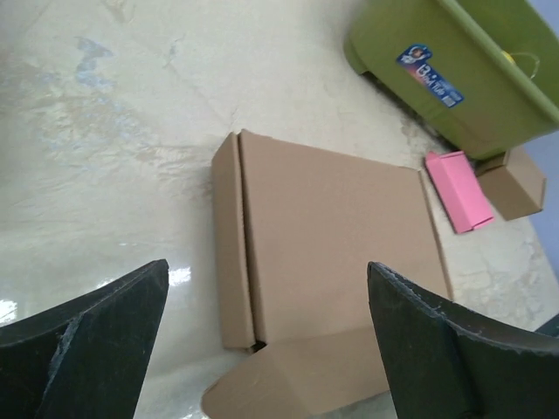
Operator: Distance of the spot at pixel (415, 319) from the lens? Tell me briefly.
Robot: Roughly 9cm.
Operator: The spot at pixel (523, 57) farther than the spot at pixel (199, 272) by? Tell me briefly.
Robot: 34cm.
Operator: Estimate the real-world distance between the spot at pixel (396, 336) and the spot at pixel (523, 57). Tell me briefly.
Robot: Best guess: 77cm.
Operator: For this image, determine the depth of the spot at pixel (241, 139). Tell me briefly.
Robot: It's about 30cm away.
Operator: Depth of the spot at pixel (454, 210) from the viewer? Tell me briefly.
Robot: That's 53cm.
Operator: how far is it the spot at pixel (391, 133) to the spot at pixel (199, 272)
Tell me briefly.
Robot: Close to 38cm.
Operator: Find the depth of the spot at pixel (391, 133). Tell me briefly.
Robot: Roughly 54cm.
